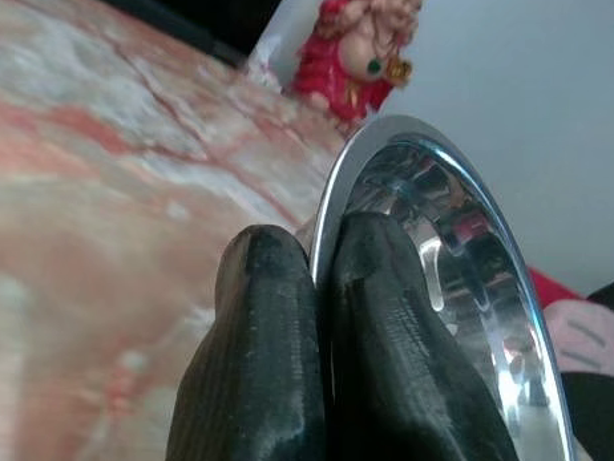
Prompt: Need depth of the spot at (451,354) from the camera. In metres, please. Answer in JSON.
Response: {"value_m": 0.066}

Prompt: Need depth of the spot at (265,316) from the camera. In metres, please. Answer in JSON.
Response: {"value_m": 0.066}

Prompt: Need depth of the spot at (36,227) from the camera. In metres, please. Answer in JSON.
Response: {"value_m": 0.263}

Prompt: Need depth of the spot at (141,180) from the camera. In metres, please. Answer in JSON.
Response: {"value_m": 0.360}

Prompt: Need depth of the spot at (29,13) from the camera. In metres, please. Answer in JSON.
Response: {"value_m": 0.477}

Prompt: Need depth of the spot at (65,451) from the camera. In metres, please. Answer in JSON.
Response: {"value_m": 0.186}

